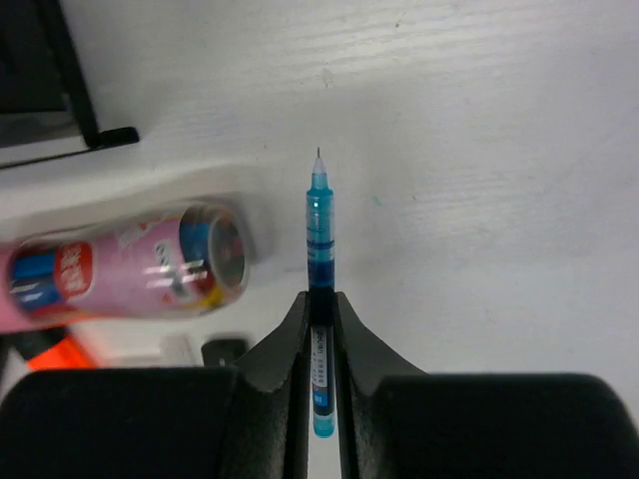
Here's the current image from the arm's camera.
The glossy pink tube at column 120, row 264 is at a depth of 6.0 inches.
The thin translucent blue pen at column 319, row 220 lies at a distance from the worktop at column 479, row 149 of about 3.4 inches.
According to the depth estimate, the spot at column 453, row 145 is 6.6 inches from the camera.
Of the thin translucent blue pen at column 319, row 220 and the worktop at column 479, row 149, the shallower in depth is the thin translucent blue pen.
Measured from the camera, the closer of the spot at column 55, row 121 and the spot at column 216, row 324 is the spot at column 55, row 121.
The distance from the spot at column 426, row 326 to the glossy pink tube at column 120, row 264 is 5.6 inches.
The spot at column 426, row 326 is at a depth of 7.8 inches.
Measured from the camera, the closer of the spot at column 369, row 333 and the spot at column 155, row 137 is the spot at column 369, row 333.
